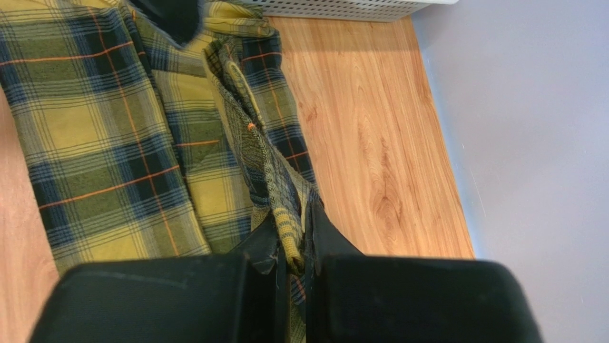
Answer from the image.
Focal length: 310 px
**Question:** Is the distance from the camera to the spot at (440, 94) greater than the distance to the spot at (486, 79)?
**Answer:** Yes.

**Question:** Looking at this photo, is the spot at (525, 144) farther from the camera than the spot at (204, 161)?
**Answer:** Yes.

**Question:** closer one? the spot at (490, 203) / the spot at (349, 319)
**Answer:** The spot at (349, 319).

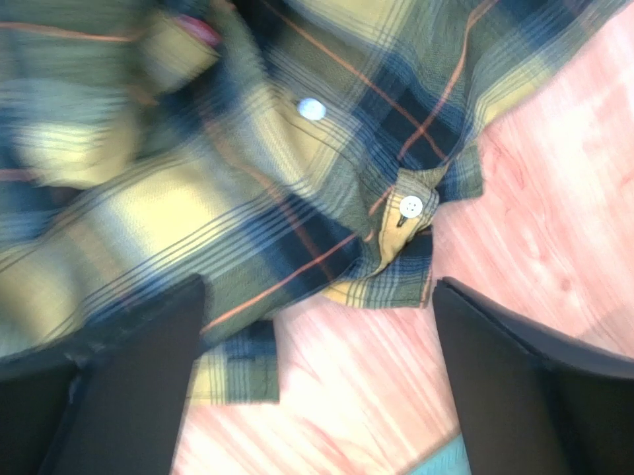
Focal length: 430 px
**Question:** Is the distance from the camera to the spot at (204, 167) greater than the distance to the spot at (321, 426)?
**Answer:** No.

**Question:** Looking at this photo, is the spot at (525, 60) farther from the camera than the spot at (540, 446)?
**Answer:** Yes.

**Question:** closer one? the spot at (436, 82) / the spot at (523, 359)
**Answer:** The spot at (523, 359).

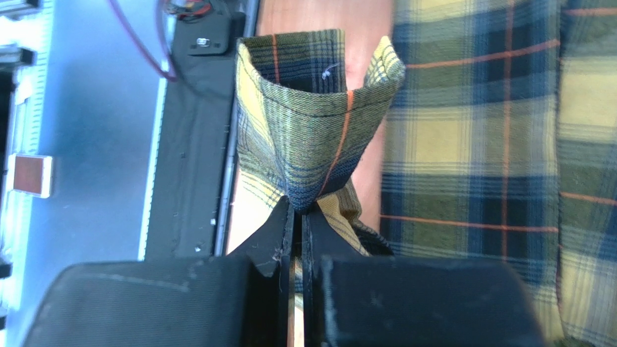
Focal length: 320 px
**Question:** Is the distance from the camera to the spot at (71, 161) greater than the distance to the spot at (465, 98)?
**Answer:** Yes.

**Question:** Looking at this photo, is the spot at (526, 45) farther from the camera than the spot at (217, 202)?
**Answer:** No.

**Question:** closer one? the spot at (403, 20) / the spot at (161, 36)
**Answer:** The spot at (403, 20).

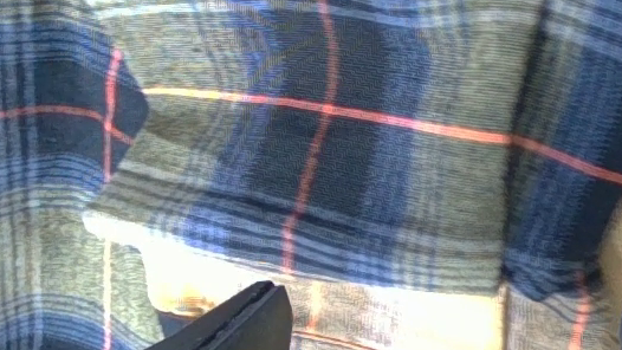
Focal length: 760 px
**Question:** Is the distance from the camera to the spot at (127, 189) greater than the distance to the spot at (480, 142)?
**Answer:** Yes.

**Question:** closer one? the spot at (121, 310) / the spot at (527, 221)
**Answer:** The spot at (527, 221).

